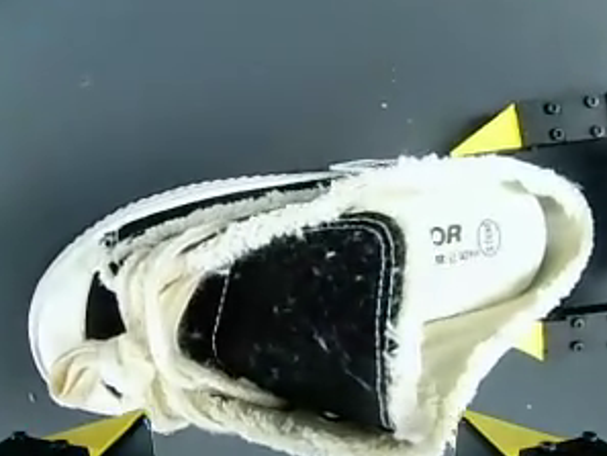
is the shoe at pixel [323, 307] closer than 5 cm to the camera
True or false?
false
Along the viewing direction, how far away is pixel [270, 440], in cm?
Roughly 11.5 cm.
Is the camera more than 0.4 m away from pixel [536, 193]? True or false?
false
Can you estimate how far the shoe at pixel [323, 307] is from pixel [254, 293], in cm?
Best guess: 2.3 cm.
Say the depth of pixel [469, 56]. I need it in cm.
It's 20.9 cm away.
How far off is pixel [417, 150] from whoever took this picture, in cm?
Depth: 21.0 cm.
